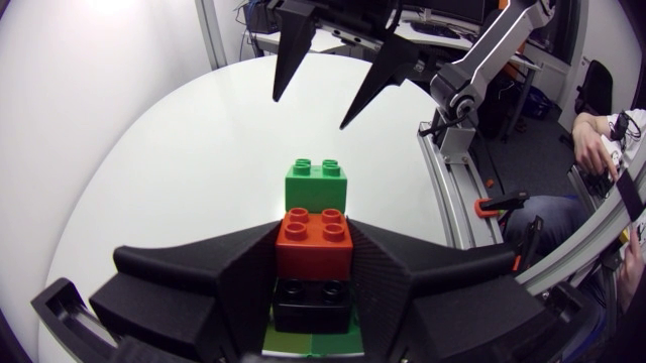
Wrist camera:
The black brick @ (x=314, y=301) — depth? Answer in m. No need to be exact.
0.08
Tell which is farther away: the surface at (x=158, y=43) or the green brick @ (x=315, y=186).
surface at (x=158, y=43)
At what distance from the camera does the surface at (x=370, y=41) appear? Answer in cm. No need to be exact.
17
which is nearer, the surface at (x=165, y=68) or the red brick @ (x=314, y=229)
red brick @ (x=314, y=229)
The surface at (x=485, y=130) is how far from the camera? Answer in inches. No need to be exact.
54
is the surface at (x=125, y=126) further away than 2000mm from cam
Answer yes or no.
no
